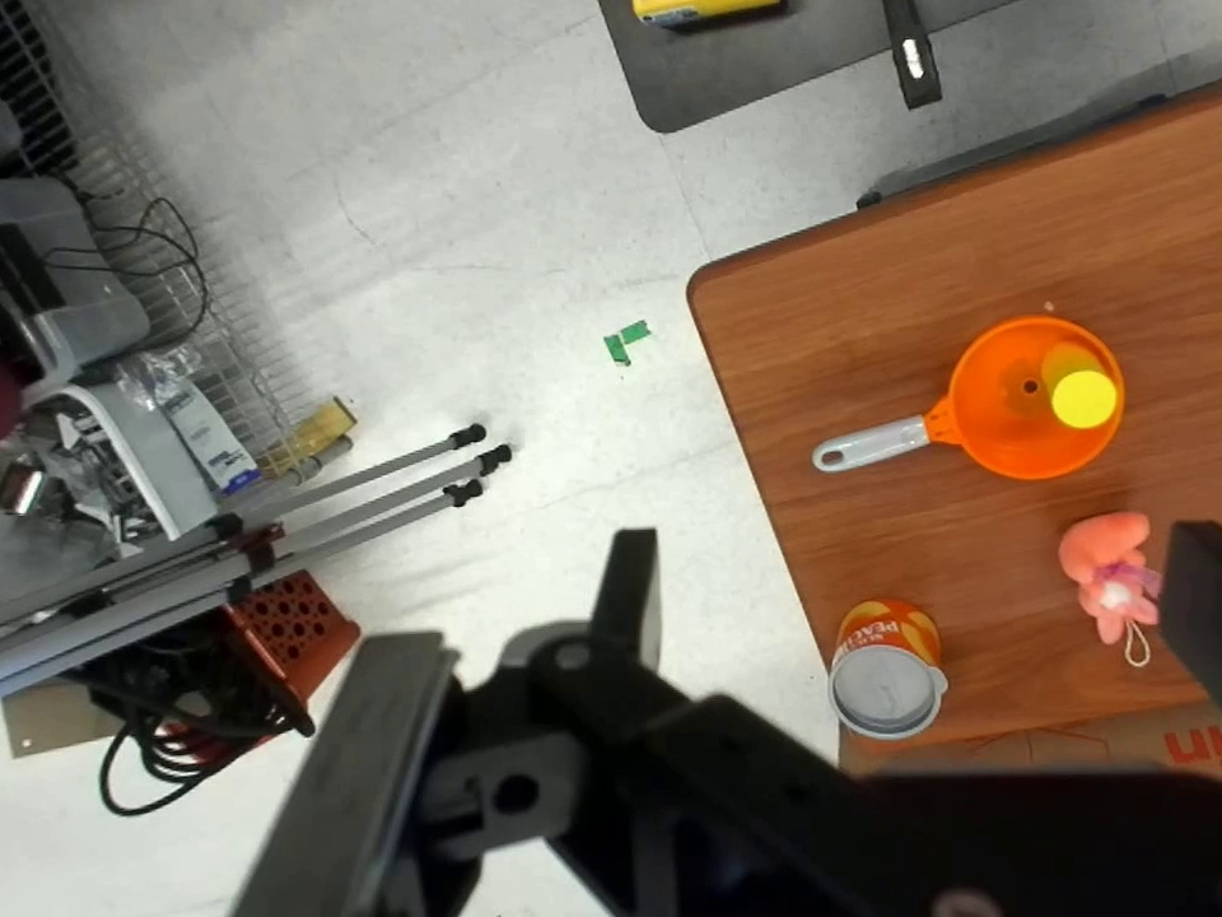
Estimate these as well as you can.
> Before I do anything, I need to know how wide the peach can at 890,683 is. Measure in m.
Roughly 0.067 m.
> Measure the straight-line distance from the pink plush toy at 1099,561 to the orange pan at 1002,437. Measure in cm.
Roughly 9.0 cm.
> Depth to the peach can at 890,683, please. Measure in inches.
Roughly 22.1 in.
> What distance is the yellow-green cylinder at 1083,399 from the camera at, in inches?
Roughly 17.8 in.
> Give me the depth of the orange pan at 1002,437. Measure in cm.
Roughly 53.7 cm.
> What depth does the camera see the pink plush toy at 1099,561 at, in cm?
Roughly 53.8 cm.
